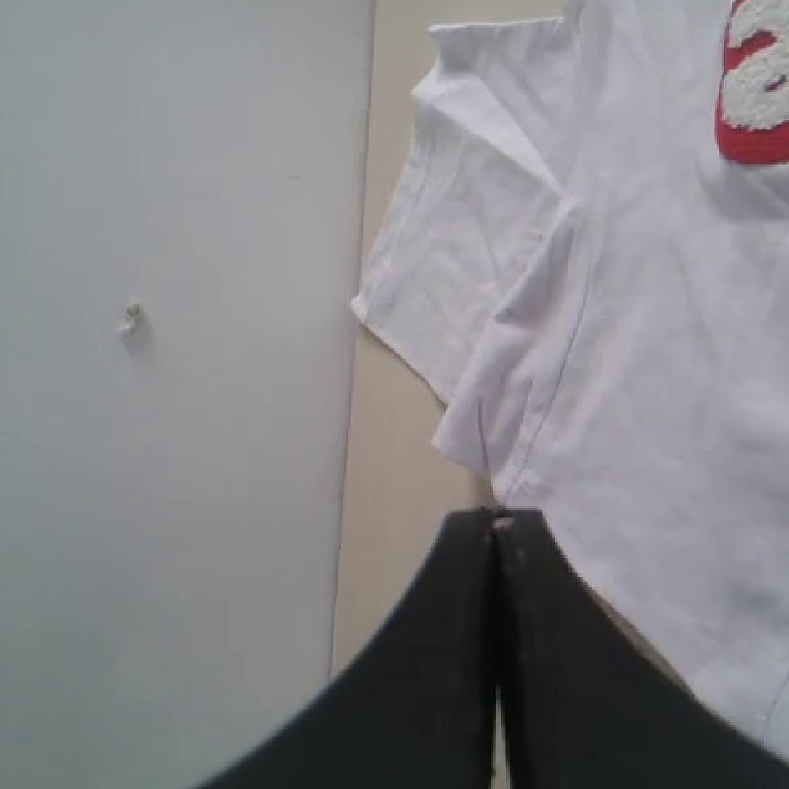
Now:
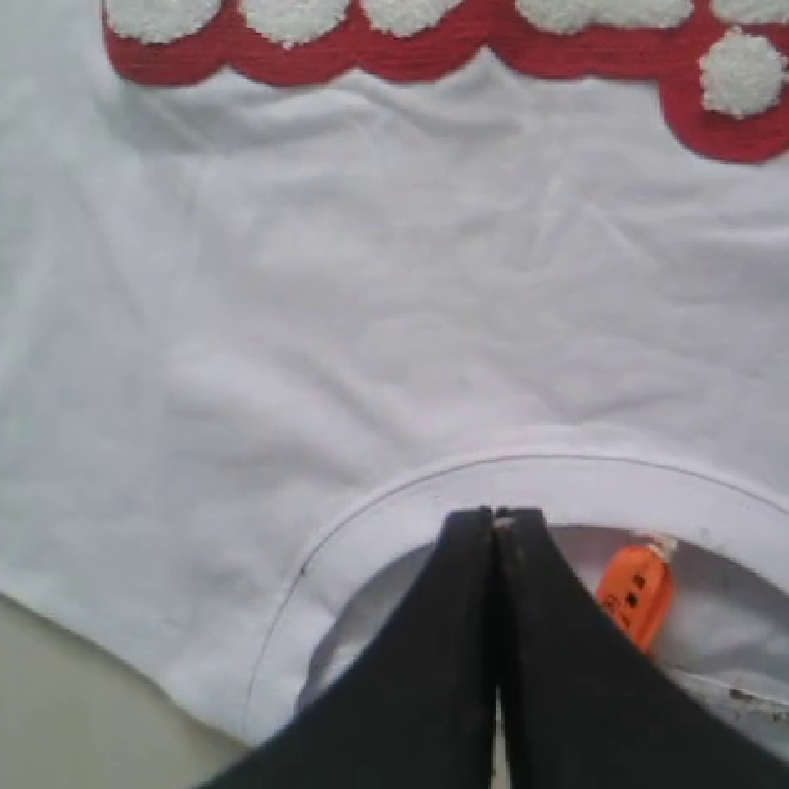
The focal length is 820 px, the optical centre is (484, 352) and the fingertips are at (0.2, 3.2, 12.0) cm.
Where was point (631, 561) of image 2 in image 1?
out of view
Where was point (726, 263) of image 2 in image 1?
out of view
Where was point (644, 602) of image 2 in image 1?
out of view
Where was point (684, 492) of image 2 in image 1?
out of view
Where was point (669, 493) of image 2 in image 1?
out of view
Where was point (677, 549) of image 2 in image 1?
out of view
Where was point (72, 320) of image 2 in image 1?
[659, 356]
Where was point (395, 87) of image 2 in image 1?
out of view
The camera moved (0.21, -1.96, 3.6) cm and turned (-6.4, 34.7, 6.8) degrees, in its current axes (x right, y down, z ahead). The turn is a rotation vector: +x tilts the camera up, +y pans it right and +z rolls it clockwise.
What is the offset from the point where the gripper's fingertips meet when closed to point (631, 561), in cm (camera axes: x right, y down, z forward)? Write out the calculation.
Same point in image 1: out of view, so can't triangulate
Depth by eye ≈ 19.8 cm
Right of the camera = (x − centre x) × depth / focal length = (631 − 484) × 19.8 / 820 = 3.5 cm
Down from the camera = (y − centre y) × depth / focal length = (561 − 352) × 19.8 / 820 = 5.0 cm
From the fingertips = (right, down, depth) − fingertips = (3.5, 5.0, 19.8) − (0.2, 3.2, 12.0) = (3.3, 1.8, 7.8) cm
Would the fingertips close on that exact spot? no
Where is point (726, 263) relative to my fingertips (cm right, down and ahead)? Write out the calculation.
Same point in image 1: out of view, so can't triangulate
Depth by eye ≈ 20.5 cm
Right of the camera = (x − centre x) × depth / focal length = (726 − 484) × 20.5 / 820 = 6.0 cm
Down from the camera = (y − centre y) × depth / focal length = (263 − 352) × 20.5 / 820 = -2.2 cm
From the fingertips = (right, down, depth) − fingertips = (6.0, -2.2, 20.5) − (0.2, 3.2, 12.0) = (5.8, -5.4, 8.5) cm
Would the fingertips close on that exact spot? no
